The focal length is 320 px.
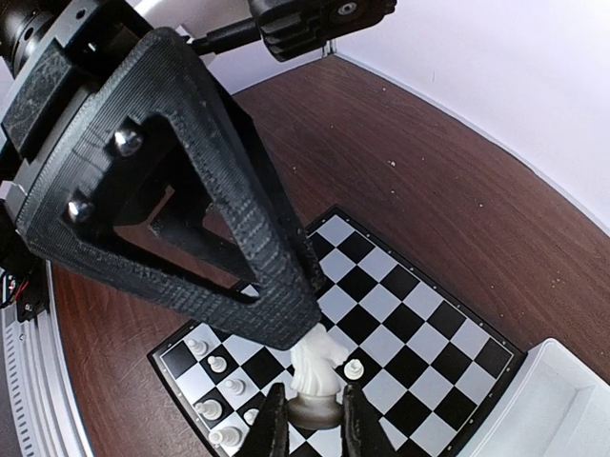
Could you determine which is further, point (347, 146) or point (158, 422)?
point (347, 146)

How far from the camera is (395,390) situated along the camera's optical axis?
0.26m

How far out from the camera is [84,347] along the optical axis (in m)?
0.32

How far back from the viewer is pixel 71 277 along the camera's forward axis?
0.38 meters

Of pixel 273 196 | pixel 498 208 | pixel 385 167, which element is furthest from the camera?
pixel 385 167

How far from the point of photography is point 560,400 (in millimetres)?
229

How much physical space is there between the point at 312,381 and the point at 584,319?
38.5 cm

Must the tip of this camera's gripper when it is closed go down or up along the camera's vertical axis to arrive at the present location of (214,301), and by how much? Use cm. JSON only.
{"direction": "up", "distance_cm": 3.7}

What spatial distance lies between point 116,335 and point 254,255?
0.36 m

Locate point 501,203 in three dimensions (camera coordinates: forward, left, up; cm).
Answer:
(39.0, -26.4, 3.2)

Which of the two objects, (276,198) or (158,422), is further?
(158,422)

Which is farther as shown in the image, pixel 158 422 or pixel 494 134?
pixel 494 134

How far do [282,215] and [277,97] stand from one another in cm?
53.0

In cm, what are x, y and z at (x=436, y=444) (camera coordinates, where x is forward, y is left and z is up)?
(22.4, -11.1, -19.1)

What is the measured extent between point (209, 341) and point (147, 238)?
0.19 m

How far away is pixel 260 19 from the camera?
0.283 ft

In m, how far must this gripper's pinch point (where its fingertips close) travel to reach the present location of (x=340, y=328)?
0.21

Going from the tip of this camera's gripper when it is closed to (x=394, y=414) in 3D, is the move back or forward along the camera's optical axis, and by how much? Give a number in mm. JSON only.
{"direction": "forward", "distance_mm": 154}

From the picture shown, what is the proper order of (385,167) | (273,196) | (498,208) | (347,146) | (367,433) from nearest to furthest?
(367,433)
(273,196)
(498,208)
(385,167)
(347,146)

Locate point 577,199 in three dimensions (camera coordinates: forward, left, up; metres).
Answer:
(0.389, -0.423, 0.042)

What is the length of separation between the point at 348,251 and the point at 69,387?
38.5 centimetres

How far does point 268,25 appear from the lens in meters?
0.09

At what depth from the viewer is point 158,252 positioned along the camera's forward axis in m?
0.40

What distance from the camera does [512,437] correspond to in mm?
221

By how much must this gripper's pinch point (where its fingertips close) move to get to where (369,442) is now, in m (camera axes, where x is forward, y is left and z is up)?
(-0.032, -0.012, 0.006)

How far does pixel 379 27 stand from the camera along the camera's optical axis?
1.846 feet

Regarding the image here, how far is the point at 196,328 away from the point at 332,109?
423mm
